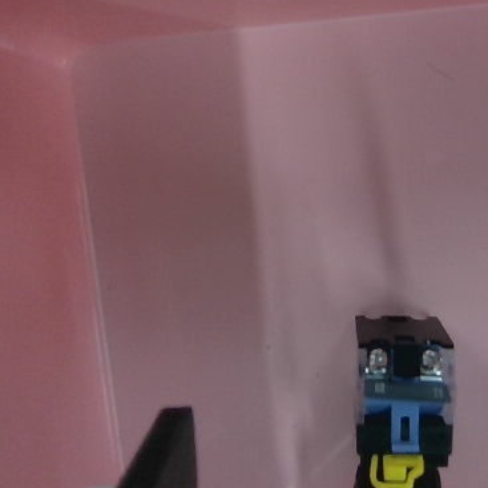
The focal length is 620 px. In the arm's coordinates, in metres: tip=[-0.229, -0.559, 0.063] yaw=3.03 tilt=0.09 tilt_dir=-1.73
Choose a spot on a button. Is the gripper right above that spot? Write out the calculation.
Button: at (403, 407)
Spot straight below the gripper: (373, 387)
Offset right in the image: about 0.010 m
Offset up in the image: about -0.006 m
Image right, in the arm's axes = (cos(yaw), sin(yaw)) = (cos(3.03), sin(3.03)) = (-0.994, 0.111)
Image up, in the arm's axes = (-sin(yaw), cos(yaw)) = (-0.111, -0.994)
Move = offset right * image right + offset up * image up = 0.010 * (-0.994, 0.111) + (-0.006) * (-0.111, -0.994) = (-0.009, 0.007) m
New position = tip + move = (-0.229, -0.559) + (-0.009, 0.007) = (-0.238, -0.552) m
Length of the move = sqrt((-0.009)^2 + 0.007^2) = 0.011 m
Lined up (within 0.02 m)? 0.011 < 0.02, so yes
